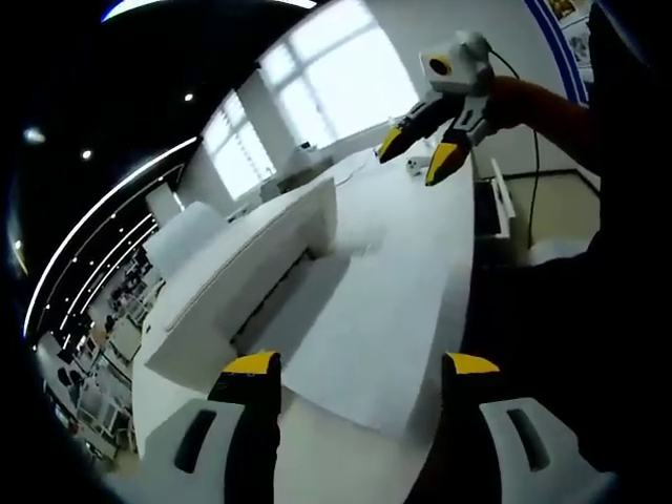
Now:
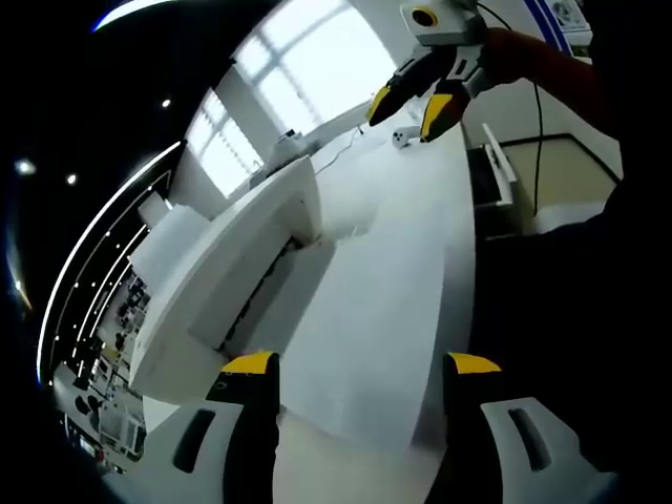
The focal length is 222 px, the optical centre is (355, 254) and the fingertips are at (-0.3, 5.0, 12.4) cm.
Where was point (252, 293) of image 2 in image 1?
[266, 295]
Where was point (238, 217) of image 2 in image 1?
[266, 229]
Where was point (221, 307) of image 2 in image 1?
[238, 304]
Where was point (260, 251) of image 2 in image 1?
[279, 259]
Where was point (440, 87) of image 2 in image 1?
[447, 136]
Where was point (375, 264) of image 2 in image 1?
[386, 280]
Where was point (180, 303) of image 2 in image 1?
[208, 296]
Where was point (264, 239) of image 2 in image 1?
[284, 249]
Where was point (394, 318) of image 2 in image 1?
[399, 325]
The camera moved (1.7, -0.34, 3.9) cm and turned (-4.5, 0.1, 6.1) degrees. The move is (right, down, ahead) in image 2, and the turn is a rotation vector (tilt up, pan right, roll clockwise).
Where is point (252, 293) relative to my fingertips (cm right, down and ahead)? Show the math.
Match in image 1: (266, 295)
Lens distortion: too large to triangulate
Estimated depth: about 33.3 cm
Right of the camera: about -17.1 cm
Down from the camera: about 6.4 cm
From the fingertips = (right, down, depth) - fingertips = (-17.1, 6.4, 33.3) - (-0.3, 5.0, 12.4) = (-16.8, 1.4, 20.9) cm
Between the fingers? no
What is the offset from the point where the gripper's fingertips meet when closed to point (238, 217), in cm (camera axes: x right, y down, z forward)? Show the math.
Match in image 1: (266, 229)
Lens distortion: too large to triangulate
Estimated depth: about 23.0 cm
Right of the camera: about -13.7 cm
Down from the camera: about -4.3 cm
From the fingertips = (right, down, depth) - fingertips = (-13.7, -4.3, 23.0) - (-0.3, 5.0, 12.4) = (-13.4, -9.3, 10.6) cm
Between the fingers? no
